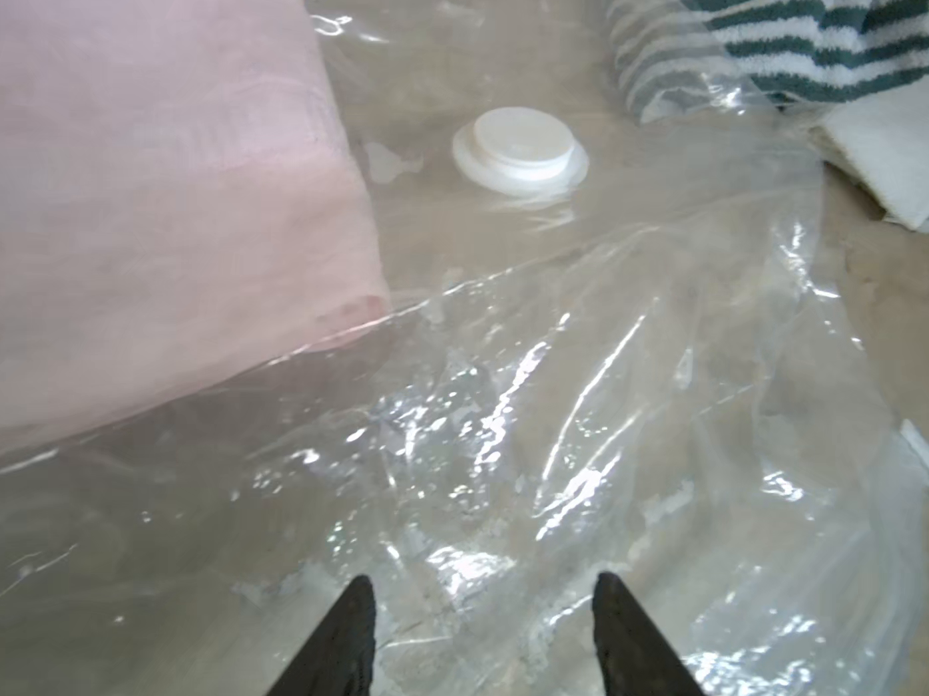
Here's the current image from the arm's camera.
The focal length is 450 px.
Prompt: Looking down the gripper's axis, how far ahead of the tips is the towel at pixel <830, 31> (centimetres)?
Response: 24.1 cm

Prompt: How much do the fingers need to go left or right to get in line with the cloth at pixel <902, 140> (centimetres)?
Response: Right: 30.7 cm

Prompt: Find how much the towel at pixel <830, 31> is above or below the end effector axis, per the wrist camera. (in centimetres)
Response: Up: 12.4 cm

